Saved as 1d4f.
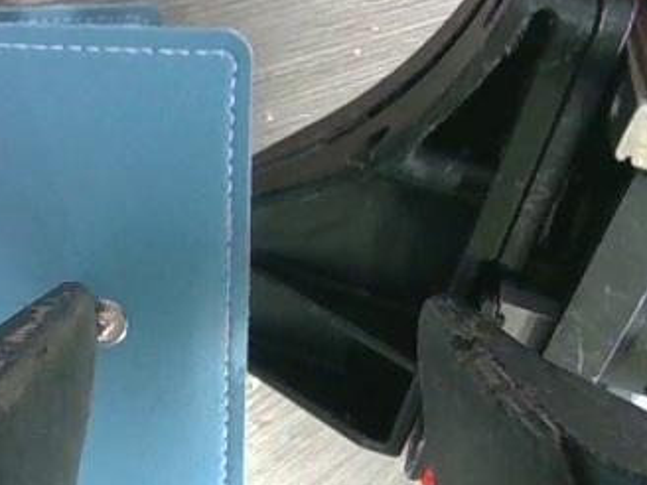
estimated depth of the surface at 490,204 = 5.7 in
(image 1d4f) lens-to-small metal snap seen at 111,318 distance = 6.0 in
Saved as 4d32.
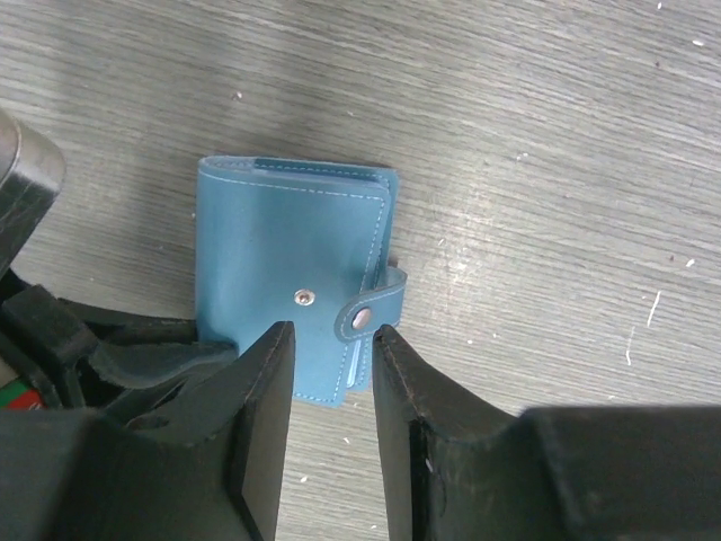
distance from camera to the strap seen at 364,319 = 7.7 in
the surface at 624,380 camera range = 9.5 in
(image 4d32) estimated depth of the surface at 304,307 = 8.0 in
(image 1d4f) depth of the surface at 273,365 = 7.3 in
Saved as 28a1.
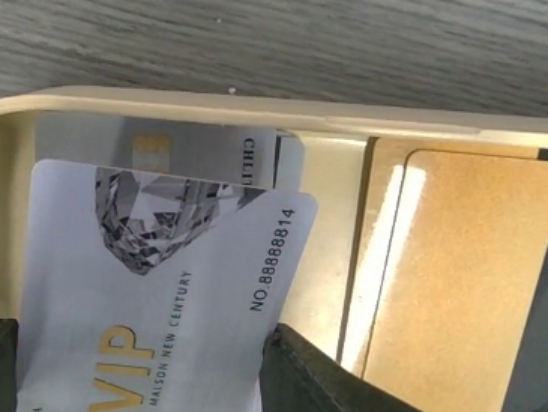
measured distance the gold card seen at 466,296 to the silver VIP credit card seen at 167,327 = 2.9 in
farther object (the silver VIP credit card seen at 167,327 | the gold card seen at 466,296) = the gold card
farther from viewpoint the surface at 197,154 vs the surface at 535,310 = the surface at 535,310
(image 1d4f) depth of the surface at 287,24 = 9.8 in
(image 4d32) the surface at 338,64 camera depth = 7.4 in
